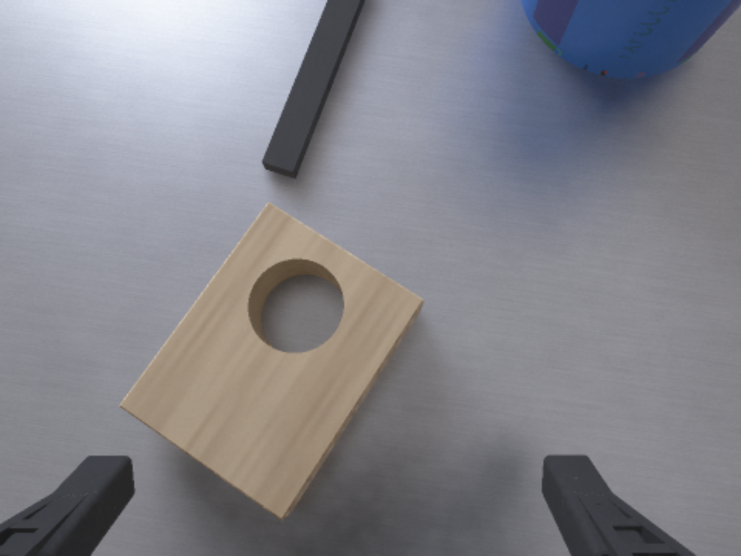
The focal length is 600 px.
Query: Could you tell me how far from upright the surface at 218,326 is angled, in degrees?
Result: 90 deg
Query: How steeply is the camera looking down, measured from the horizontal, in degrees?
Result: 77 deg
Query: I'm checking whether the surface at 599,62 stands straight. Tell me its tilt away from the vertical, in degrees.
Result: 2 deg
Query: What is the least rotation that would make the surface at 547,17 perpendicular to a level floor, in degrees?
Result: 2 deg
